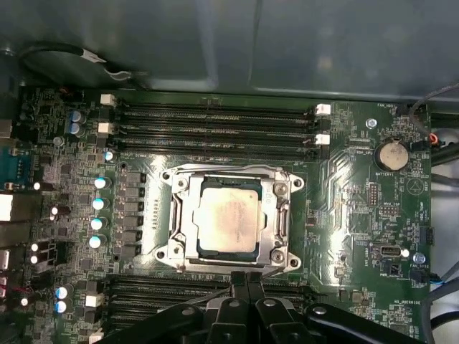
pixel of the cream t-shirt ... not in view
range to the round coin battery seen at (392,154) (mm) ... 198
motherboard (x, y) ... (345,186)
